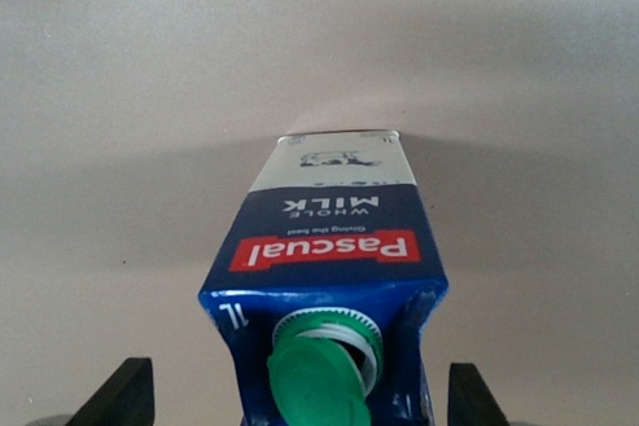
Question: Up or down from the gripper's aim in the wrist cam: how far to the carton seen at 329,251? I need it in centimeters.
Answer: 4.7cm up.

Question: Need the left-right offset of the carton seen at 329,251 wrt the fingertips. I need it in centimeters.
Answer: 0.9cm right.

